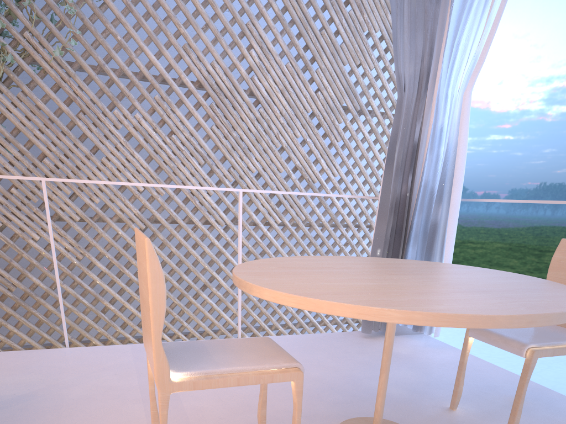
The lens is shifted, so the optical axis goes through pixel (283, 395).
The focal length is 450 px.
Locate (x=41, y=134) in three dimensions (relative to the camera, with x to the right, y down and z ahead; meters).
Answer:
(-1.30, -1.40, 2.44)

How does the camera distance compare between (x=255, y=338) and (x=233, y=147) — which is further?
(x=233, y=147)

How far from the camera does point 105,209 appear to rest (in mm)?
2761

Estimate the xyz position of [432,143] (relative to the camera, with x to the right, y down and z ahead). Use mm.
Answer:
(479, -805, 1458)

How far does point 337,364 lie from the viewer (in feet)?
4.61

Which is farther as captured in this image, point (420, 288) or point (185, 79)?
point (185, 79)

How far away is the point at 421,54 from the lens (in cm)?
138

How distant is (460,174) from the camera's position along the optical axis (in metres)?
1.38

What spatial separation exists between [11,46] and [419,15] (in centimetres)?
212

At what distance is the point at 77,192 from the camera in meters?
2.61

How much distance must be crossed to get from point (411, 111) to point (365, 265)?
82 centimetres

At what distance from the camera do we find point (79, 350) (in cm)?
142

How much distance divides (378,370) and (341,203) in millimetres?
3695

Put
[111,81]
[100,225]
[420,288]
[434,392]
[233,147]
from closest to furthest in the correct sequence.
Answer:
1. [420,288]
2. [434,392]
3. [111,81]
4. [233,147]
5. [100,225]

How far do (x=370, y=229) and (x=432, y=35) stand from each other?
2315mm

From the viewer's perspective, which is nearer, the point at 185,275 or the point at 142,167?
the point at 142,167

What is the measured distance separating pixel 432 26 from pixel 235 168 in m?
1.81

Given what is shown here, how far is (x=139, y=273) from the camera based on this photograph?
29.0 inches

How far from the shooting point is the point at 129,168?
269cm

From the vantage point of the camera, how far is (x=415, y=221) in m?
1.54

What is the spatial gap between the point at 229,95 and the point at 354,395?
2.48 metres

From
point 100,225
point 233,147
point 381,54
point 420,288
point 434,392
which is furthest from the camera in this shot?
point 100,225

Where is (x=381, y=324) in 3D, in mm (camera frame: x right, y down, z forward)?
(373, -268, 1731)
